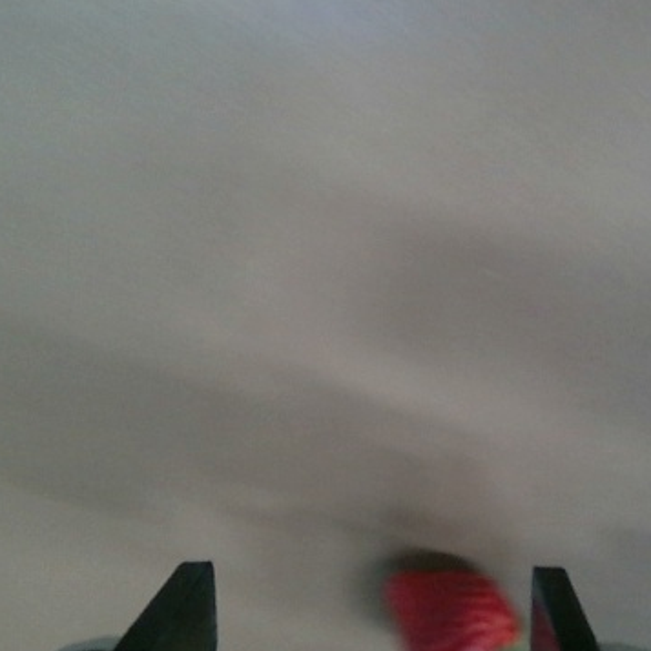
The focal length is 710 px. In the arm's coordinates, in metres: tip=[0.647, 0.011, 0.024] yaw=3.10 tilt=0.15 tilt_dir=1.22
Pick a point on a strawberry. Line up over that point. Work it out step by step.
Strawberry: pixel (458, 626)
Going straight down, the gripper lands at: (388, 530)
Gap right in the picture ~ 0.020 m
Gap up in the picture ~ -0.015 m
Picture right, in the arm's axes = (cos(yaw), sin(yaw)) = (cos(3.10), sin(3.10)) = (-0.999, 0.042)
Picture up, in the arm's axes = (-sin(yaw), cos(yaw)) = (-0.042, -0.999)
Move = gap right * picture right + gap up * picture up = 0.020 * (-0.999, 0.042) + (-0.015) * (-0.042, -0.999) = (-0.019, 0.016) m
Target = tip + move = (0.647, 0.011) + (-0.019, 0.016) = (0.628, 0.027) m
Distance to move = sqrt((-0.019)**2 + 0.016**2) = 0.025 m
Already lined up (within 0.02 m)? 0.025 >= 0.02, so no
